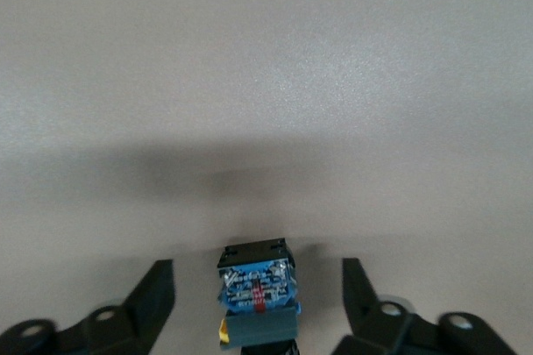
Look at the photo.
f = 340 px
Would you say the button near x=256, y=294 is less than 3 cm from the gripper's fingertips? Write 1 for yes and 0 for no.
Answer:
1
